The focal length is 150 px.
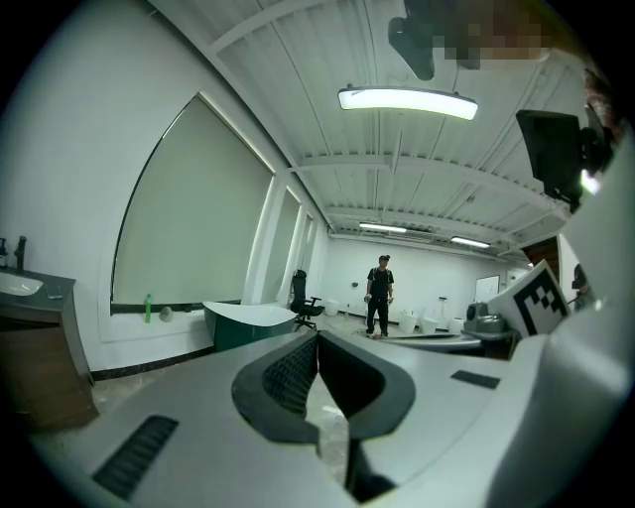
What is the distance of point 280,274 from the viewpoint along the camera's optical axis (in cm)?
291.6

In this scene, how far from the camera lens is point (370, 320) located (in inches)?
121.65

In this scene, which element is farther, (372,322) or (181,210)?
(372,322)

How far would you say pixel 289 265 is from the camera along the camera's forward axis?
10.128 ft

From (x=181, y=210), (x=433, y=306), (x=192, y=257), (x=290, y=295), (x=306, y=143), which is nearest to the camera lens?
(x=181, y=210)

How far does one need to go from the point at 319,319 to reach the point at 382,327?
62.33 inches

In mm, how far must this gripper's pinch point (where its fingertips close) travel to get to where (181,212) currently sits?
1667

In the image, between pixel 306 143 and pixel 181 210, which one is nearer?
pixel 181 210

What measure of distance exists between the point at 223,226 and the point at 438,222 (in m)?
4.244

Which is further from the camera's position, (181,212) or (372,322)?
(372,322)

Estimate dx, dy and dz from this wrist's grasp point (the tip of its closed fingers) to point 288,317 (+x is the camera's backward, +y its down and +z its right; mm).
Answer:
(-1792, 757, -366)

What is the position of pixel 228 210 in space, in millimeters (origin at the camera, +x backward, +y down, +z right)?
(-1622, -552, -1042)

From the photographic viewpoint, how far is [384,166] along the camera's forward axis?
1797 millimetres

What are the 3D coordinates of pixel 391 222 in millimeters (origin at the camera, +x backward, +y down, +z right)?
(-3857, -941, 2126)

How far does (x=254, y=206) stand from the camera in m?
2.017

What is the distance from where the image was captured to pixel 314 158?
85.04 inches

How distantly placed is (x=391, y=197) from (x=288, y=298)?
299.5 centimetres

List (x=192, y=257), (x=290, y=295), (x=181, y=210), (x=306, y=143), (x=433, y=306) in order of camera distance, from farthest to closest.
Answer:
(x=433, y=306) → (x=290, y=295) → (x=306, y=143) → (x=192, y=257) → (x=181, y=210)

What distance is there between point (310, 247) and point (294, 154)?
232.5cm

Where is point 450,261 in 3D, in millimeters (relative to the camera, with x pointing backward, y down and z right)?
(-3913, 164, 4448)

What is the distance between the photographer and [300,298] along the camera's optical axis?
9.657 ft

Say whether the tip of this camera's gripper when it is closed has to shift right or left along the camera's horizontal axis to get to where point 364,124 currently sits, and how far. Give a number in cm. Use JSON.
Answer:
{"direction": "right", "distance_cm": 59.0}

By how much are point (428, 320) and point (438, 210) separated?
2896 millimetres

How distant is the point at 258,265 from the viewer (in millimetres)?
2061

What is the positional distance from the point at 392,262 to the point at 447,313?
252.2 centimetres

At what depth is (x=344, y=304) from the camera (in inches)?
189.64

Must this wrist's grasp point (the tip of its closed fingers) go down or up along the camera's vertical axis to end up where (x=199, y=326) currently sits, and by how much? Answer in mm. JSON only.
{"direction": "down", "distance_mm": 667}
